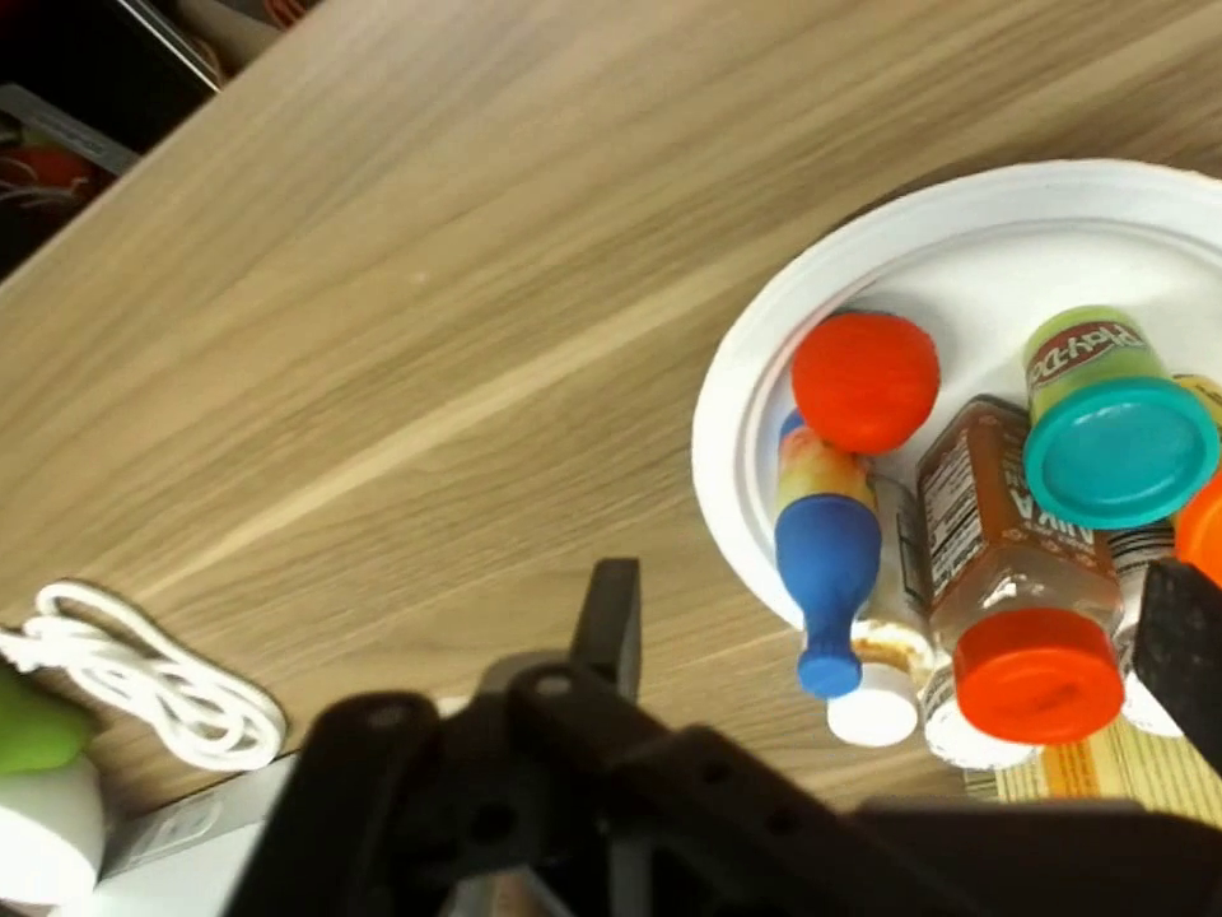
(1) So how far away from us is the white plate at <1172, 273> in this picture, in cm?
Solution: 27.6 cm.
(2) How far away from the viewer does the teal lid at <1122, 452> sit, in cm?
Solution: 25.0 cm.
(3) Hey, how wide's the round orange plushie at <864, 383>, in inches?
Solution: 1.7 in.
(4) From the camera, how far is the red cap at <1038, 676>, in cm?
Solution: 24.0 cm.
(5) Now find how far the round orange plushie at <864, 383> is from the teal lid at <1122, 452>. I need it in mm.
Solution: 72 mm.
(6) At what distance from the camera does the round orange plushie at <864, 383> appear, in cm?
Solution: 27.0 cm.
